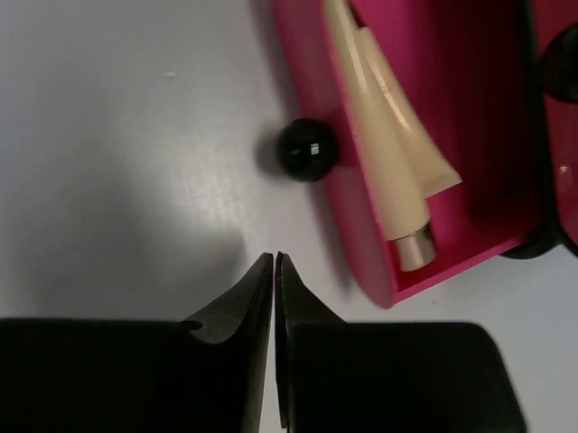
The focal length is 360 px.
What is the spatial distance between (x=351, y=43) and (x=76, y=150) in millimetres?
128

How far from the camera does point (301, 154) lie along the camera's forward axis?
6.30 inches

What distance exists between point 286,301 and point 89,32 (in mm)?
147

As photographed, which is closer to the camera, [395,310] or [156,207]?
[156,207]

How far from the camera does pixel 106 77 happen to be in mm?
155

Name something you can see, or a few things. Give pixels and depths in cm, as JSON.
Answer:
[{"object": "beige makeup tube", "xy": [392, 172], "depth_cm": 17.1}, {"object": "slim beige stick", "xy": [336, 36], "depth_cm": 14.8}]

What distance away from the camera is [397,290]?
0.18 m

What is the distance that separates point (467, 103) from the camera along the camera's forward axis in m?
0.21

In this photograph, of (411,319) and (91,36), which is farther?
(411,319)

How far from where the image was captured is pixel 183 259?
17.4cm

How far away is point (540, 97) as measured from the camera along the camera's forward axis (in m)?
0.16

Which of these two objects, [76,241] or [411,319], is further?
[411,319]

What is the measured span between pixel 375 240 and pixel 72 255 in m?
0.14

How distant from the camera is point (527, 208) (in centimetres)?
20.2

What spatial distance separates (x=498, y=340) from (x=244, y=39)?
10.66 inches

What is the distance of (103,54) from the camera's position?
15.4 cm

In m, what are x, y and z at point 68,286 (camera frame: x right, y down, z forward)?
(-0.099, 0.029, 0.157)

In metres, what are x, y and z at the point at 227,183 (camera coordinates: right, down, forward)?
(-0.031, -0.019, 0.179)
